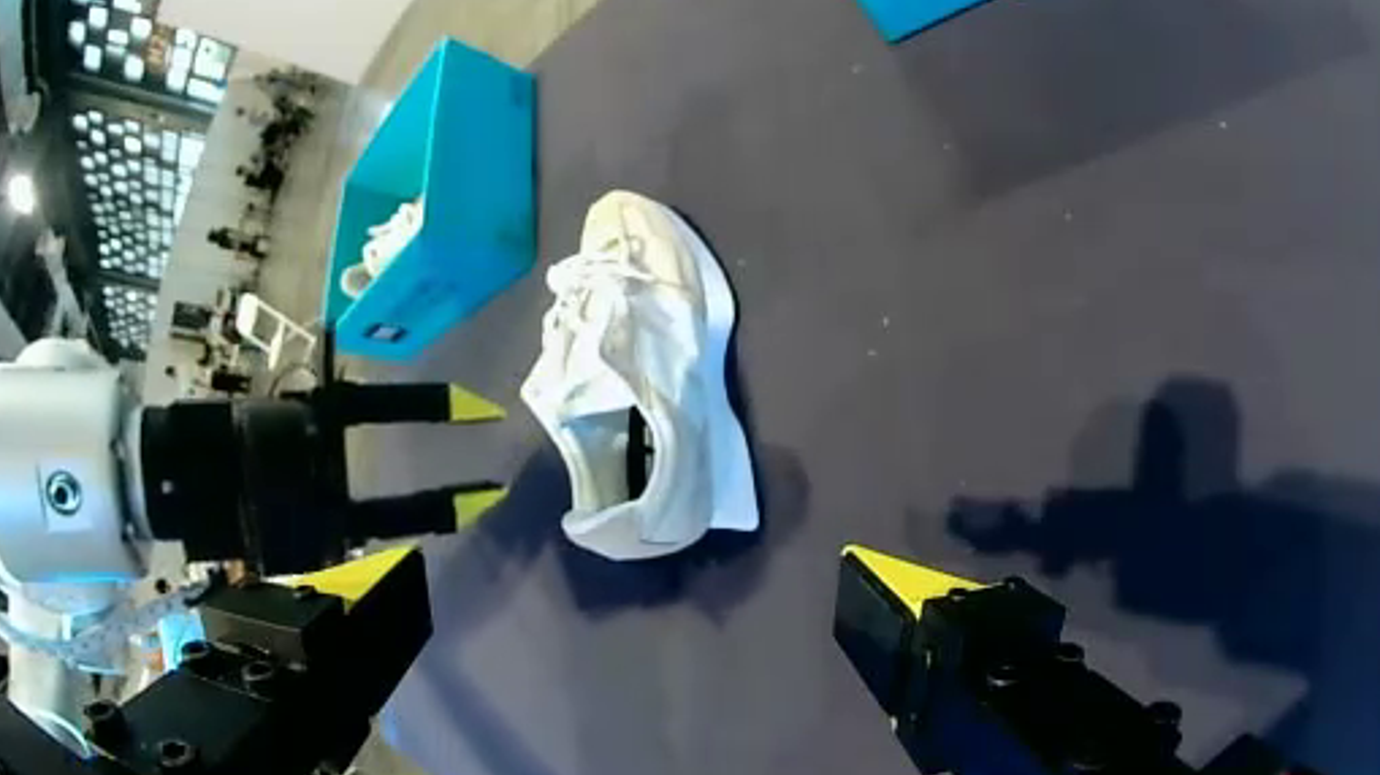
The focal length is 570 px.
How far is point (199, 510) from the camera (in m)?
0.18
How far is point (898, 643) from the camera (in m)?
0.08
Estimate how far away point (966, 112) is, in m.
0.29
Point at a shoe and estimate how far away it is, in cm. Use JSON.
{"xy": [652, 375], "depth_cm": 34.5}
